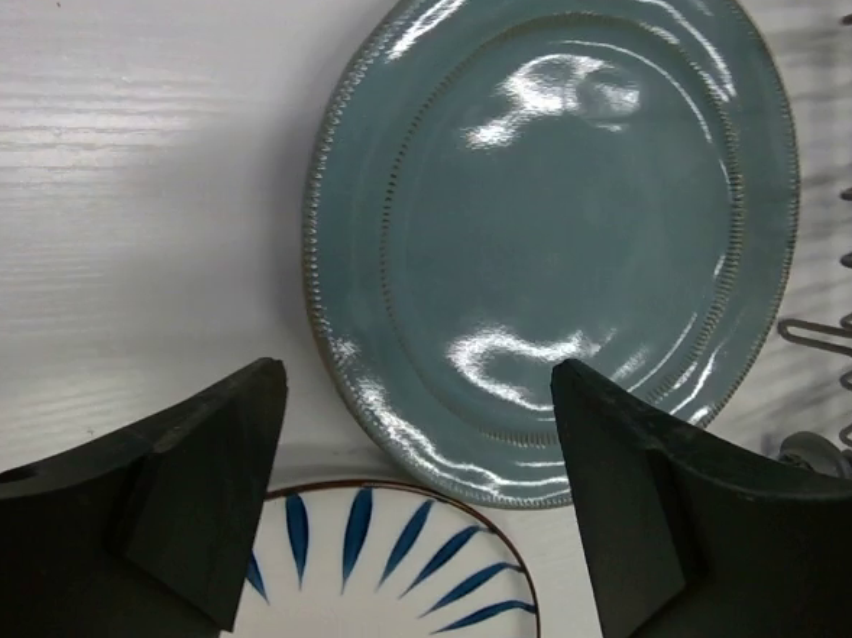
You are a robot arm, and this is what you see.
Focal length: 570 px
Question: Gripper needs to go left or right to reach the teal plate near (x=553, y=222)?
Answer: Right

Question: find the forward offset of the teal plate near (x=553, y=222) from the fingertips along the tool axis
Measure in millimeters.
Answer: 84 mm

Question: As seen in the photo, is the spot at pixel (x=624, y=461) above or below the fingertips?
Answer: Below

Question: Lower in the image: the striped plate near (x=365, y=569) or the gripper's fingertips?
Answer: The striped plate near (x=365, y=569)

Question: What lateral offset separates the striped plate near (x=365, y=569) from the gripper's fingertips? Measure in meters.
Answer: Left 0.024 m

